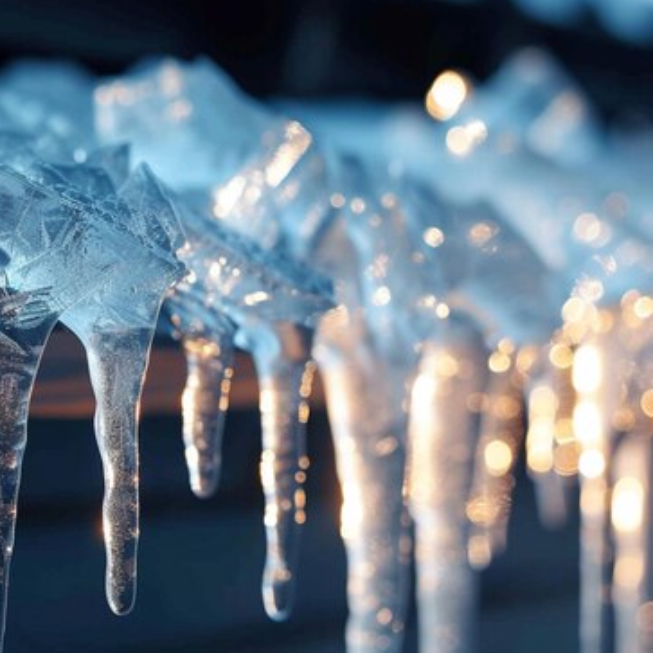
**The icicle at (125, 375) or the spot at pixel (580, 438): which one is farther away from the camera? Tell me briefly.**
The spot at pixel (580, 438).

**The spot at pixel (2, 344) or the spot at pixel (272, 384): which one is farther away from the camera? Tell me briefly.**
The spot at pixel (272, 384).

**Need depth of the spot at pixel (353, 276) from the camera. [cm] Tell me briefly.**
The depth is 68.2cm.

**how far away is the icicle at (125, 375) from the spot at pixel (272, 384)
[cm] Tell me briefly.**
~7.7cm

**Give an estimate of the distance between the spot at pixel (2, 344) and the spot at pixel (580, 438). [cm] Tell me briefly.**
roughly 36.5cm

